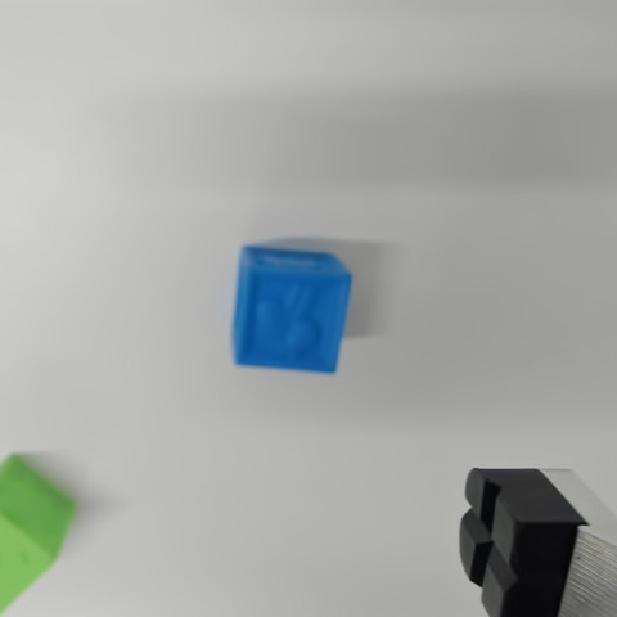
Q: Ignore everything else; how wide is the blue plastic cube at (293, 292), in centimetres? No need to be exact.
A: About 6 cm across.
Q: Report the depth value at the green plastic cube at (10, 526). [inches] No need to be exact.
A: It's 14 in away.
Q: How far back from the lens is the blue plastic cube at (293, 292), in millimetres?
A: About 329 mm.
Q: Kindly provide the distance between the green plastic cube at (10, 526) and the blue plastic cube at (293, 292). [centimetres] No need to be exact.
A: Estimated: 20 cm.
